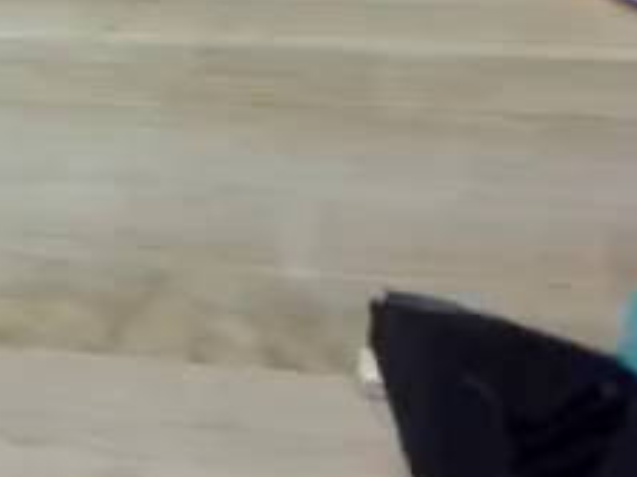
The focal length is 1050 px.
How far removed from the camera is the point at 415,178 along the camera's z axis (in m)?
0.51

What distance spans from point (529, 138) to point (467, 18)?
3.18 inches

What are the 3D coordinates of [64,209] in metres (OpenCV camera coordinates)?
(-0.122, -0.014, 0.493)

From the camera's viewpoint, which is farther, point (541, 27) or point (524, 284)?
point (541, 27)

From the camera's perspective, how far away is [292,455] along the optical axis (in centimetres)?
43.7

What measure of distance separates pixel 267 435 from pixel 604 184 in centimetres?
20.0

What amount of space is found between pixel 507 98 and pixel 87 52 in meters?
0.21

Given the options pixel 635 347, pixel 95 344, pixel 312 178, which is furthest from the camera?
pixel 312 178

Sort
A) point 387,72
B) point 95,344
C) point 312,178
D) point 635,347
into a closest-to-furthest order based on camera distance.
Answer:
point 635,347
point 95,344
point 312,178
point 387,72

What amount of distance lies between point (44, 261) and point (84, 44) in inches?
5.35

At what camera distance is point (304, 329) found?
467 millimetres

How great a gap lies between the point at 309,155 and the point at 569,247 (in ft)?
0.41

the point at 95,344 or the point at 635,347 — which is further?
the point at 95,344

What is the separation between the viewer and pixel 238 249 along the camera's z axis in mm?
487

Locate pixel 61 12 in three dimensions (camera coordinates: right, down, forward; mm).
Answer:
(-140, -125, 561)

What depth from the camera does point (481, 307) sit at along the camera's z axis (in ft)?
1.57

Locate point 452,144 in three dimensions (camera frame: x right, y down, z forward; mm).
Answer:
(63, -45, 524)

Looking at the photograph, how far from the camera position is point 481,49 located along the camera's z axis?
0.56 m

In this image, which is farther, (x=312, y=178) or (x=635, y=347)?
(x=312, y=178)

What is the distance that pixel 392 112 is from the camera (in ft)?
1.75

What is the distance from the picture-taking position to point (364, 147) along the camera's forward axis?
0.52 m

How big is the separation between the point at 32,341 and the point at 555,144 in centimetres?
26.4

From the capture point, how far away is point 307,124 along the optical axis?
1.727ft
